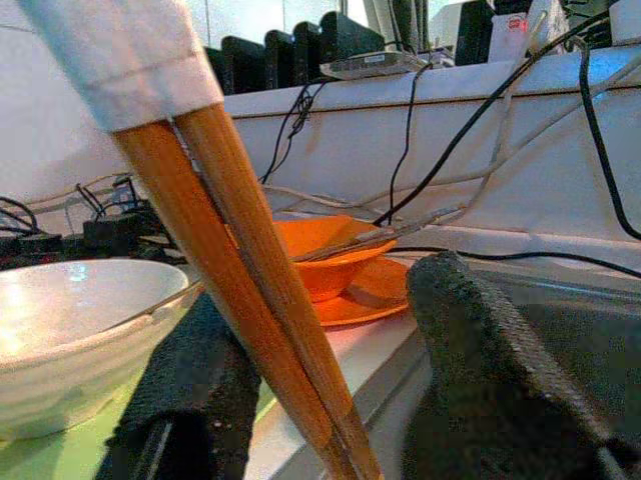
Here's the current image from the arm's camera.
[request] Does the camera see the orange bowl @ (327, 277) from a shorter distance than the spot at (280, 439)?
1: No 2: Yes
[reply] 1
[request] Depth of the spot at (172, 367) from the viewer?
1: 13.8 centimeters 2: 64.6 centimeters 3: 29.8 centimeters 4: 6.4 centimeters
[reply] 4
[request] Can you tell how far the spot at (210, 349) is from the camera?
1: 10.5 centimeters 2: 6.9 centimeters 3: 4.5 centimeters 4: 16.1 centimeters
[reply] 2
